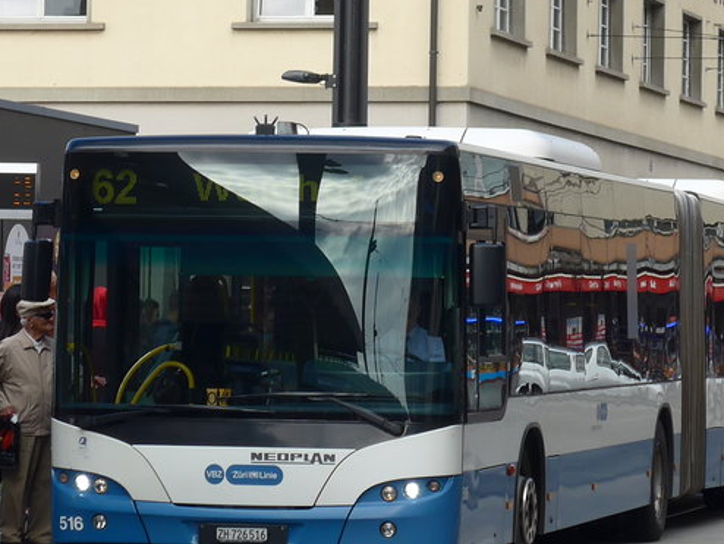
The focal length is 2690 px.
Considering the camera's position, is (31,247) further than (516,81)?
No

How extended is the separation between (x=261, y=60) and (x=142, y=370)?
1928 cm

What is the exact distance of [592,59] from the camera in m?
39.4

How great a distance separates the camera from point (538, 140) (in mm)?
18426

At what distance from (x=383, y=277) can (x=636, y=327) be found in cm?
498

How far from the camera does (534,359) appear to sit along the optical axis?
16.9 m

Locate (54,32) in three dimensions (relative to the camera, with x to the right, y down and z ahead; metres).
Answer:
(-4.01, -3.12, 35.05)

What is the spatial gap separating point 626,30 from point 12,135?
18.3 meters

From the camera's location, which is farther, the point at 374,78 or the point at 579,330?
the point at 374,78

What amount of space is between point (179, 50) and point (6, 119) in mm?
10753

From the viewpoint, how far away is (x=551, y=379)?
57.1ft

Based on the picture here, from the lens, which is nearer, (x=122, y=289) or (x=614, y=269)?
(x=122, y=289)

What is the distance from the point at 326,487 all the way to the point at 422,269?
1.35 metres

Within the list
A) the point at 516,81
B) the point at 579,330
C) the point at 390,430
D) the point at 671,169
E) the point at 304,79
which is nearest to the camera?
the point at 390,430

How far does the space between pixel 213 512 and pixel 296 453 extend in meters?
0.60

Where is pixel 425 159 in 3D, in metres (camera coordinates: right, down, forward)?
(0.37, -0.65, 15.43)

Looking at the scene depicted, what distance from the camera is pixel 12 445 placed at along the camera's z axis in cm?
1608

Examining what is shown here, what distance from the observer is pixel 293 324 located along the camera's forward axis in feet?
50.0

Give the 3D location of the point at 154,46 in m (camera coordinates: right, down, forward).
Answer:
(-2.69, -2.92, 34.80)

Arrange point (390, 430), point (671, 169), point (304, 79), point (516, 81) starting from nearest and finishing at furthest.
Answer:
point (390, 430)
point (304, 79)
point (516, 81)
point (671, 169)

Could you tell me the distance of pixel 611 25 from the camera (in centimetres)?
4057

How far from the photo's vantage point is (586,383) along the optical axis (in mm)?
18323

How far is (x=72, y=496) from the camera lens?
15.5 meters
